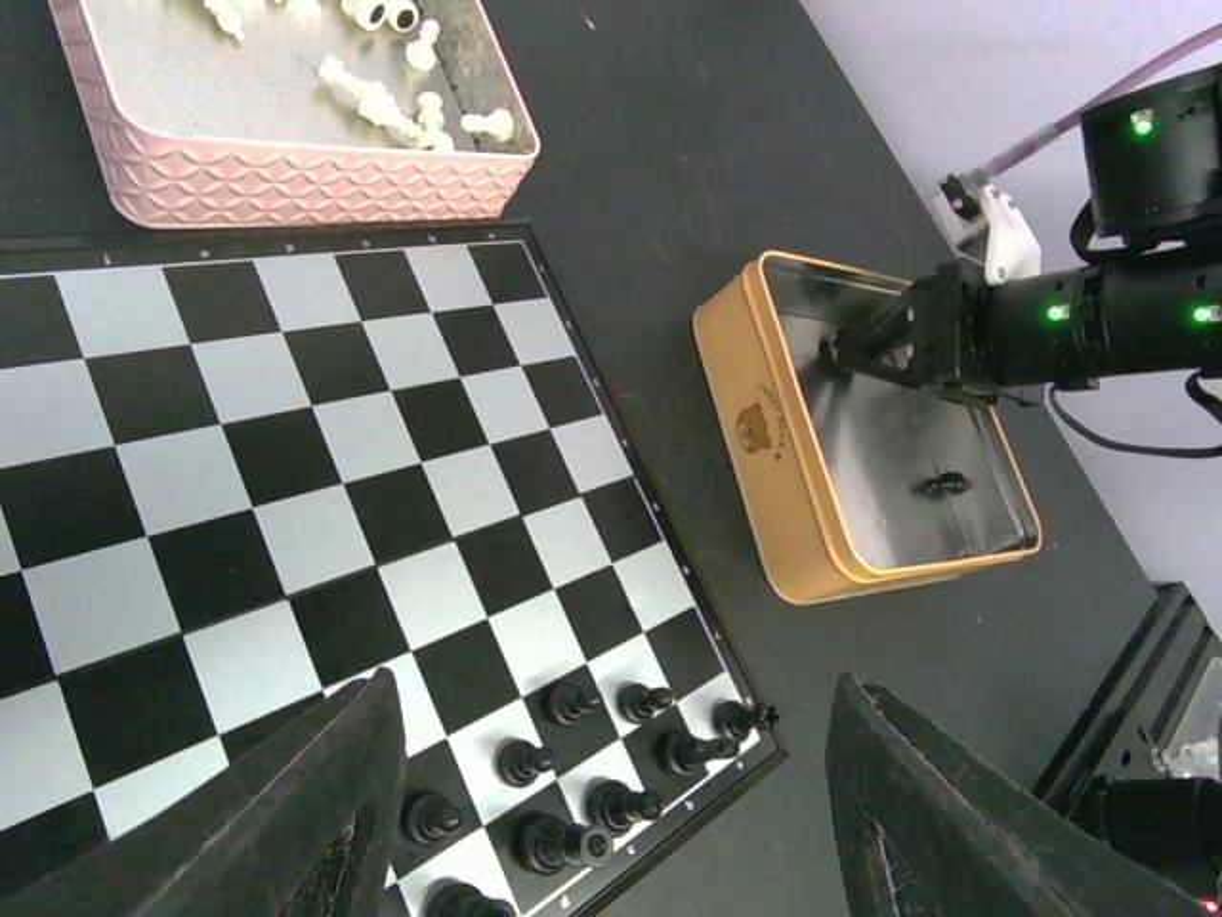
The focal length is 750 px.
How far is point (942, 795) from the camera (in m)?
0.064
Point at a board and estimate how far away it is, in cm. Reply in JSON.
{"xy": [312, 459], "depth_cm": 26.5}
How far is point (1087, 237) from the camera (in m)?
0.356
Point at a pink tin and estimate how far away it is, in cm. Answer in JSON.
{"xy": [239, 115], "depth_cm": 32.1}
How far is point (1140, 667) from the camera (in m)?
0.556
